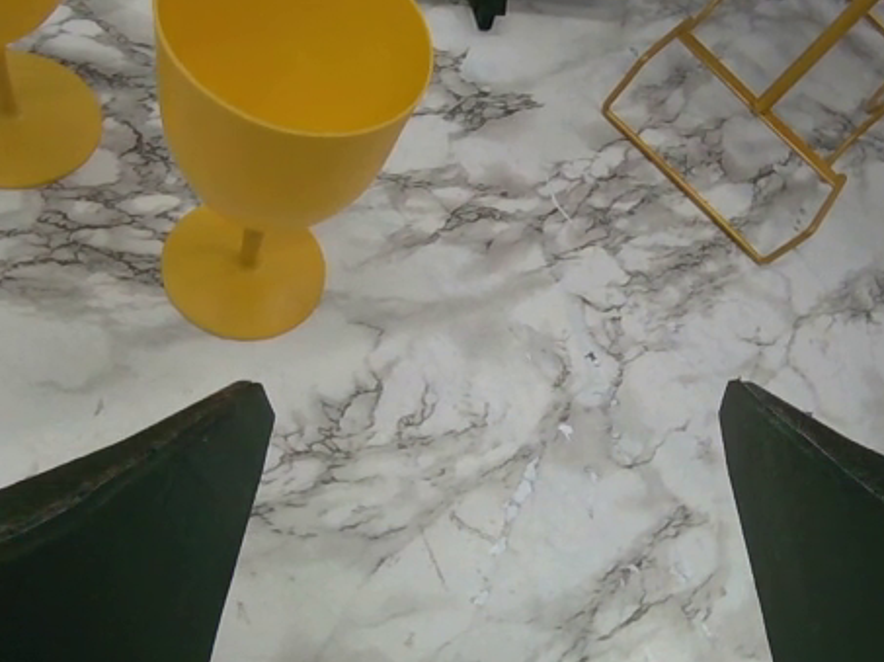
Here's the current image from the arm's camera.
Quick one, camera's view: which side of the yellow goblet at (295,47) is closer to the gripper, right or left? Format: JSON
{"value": "right"}
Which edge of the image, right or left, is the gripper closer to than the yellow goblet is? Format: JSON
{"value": "right"}
